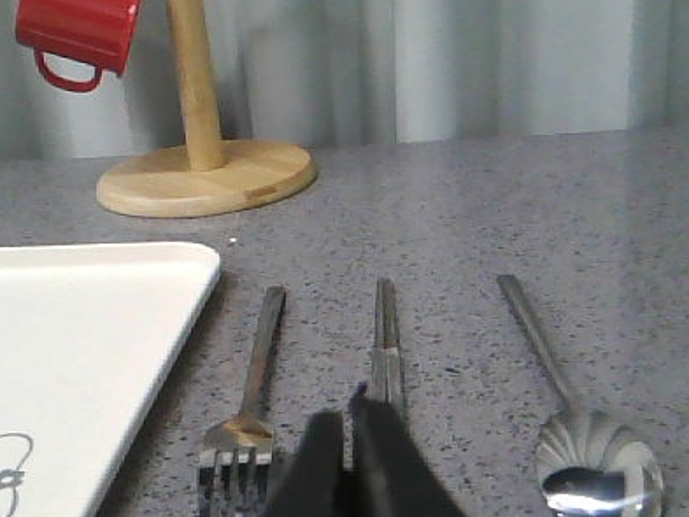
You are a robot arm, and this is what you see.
### Should the arm shift up or down, in the image from its camera, to be aimed at the spoon near [598, 474]? Return JSON.
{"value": "down"}

### Do I correct left or right to get aligned with the fork near [235, 453]? Return JSON.
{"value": "left"}

### Is the handle near [276, 295] less than 0.1 m from where the fingers end? Return JSON.
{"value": false}

### Measured only along the gripper's pointing direction, how far away from the fingertips is the fork near [235, 453], in metres? Return JSON.
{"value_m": 0.133}

